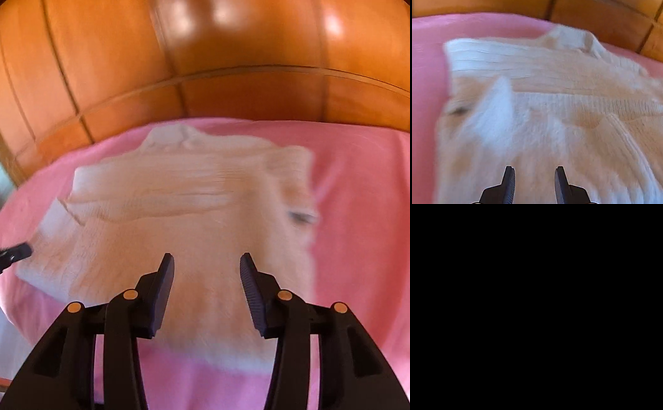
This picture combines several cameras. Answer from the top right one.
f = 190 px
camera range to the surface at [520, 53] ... 313mm
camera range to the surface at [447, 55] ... 274mm
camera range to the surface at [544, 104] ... 244mm
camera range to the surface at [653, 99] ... 342mm
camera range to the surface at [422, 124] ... 192mm
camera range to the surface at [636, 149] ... 194mm
